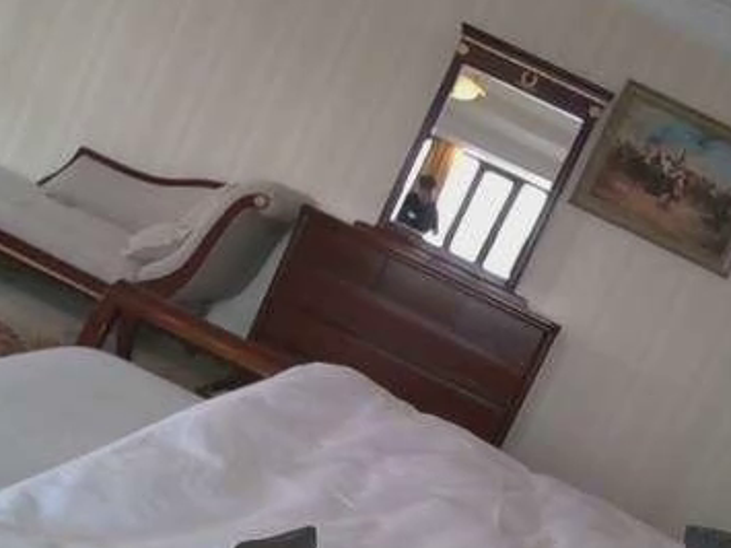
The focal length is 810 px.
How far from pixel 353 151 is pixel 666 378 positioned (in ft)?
5.763

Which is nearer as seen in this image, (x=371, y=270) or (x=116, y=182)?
(x=371, y=270)

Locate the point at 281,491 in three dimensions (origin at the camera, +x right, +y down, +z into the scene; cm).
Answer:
(-10.5, 27.3, 101.6)

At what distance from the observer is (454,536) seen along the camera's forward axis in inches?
43.52

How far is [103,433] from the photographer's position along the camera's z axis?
1.417m

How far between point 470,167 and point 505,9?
2.332ft

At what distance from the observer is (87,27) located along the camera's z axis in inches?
156.72

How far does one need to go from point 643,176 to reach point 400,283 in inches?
48.03

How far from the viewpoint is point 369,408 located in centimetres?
160.1

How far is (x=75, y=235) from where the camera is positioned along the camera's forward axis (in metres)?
3.306

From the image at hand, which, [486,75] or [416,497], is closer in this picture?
[416,497]

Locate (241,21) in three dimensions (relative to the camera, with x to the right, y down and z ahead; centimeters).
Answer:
(-54.3, -112.4, 386.8)

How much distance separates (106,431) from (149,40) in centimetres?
288.1

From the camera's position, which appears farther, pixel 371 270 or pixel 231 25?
pixel 231 25

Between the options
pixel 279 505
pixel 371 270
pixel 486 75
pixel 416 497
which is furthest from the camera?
pixel 486 75

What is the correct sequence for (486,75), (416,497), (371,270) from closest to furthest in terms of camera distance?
1. (416,497)
2. (371,270)
3. (486,75)

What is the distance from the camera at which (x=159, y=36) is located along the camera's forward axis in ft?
12.887

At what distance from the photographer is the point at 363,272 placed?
3354 millimetres

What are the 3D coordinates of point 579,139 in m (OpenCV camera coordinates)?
(0.953, -0.597, 3.603)

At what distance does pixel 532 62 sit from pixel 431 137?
0.544 metres

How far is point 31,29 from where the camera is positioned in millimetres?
4022

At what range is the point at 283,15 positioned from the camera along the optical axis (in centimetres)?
383.9

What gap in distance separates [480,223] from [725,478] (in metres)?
1.626
